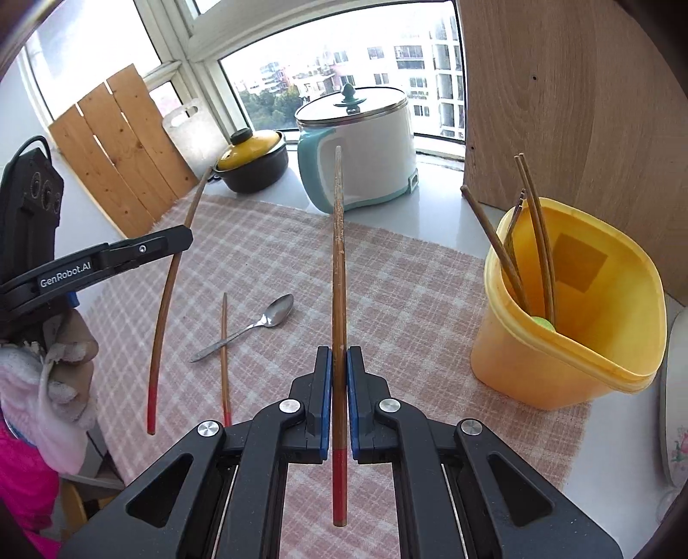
which nearer pixel 219,431 or pixel 501,168: pixel 219,431
distance from pixel 435,332 to pixel 219,431: 23 cm
camera range to pixel 442,203: 36 cm
